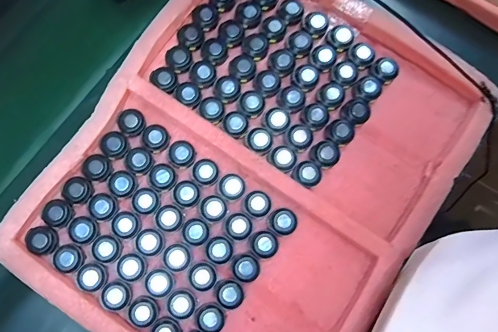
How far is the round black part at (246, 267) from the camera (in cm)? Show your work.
Edges: (232, 268), (259, 268)
True size ≈ 2.8 cm
Apparent size = 259 − 232 = 27 px
Focal length ≈ 350 px
Depth = focal length × true size / apparent size = 350 × 2.8 / 27 = 36.3 cm
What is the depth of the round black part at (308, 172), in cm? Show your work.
Edges: (296, 166), (320, 181)
True size ≈ 3.0 cm
Apparent size = √((320 − 296)² + (181 − 166)²) = 28 px
Depth = focal length × true size / apparent size = 350 × 3.0 / 28 = 37.5 cm
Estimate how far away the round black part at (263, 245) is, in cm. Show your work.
Edges: (264, 231), (264, 258)
True size ≈ 2.8 cm
Apparent size = 258 − 231 = 27 px
Depth = focal length × true size / apparent size = 350 × 2.8 / 27 = 36.3 cm
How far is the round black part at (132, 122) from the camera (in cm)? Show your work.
Edges: (116, 122), (145, 122)
True size ≈ 3.1 cm
Apparent size = 145 − 116 = 29 px
Depth = focal length × true size / apparent size = 350 × 3.1 / 29 = 37.4 cm
